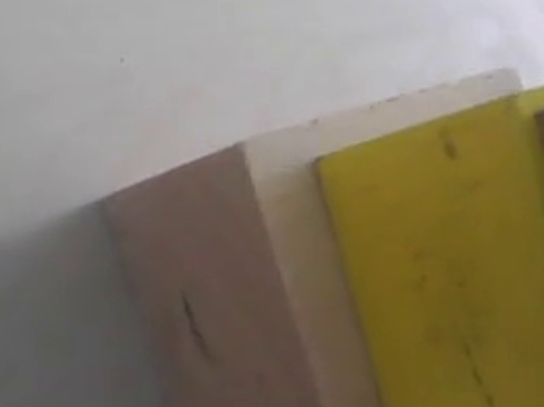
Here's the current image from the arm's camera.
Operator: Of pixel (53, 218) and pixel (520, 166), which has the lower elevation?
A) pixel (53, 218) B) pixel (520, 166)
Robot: A
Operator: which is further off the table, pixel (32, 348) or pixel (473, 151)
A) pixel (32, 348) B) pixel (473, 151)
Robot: B
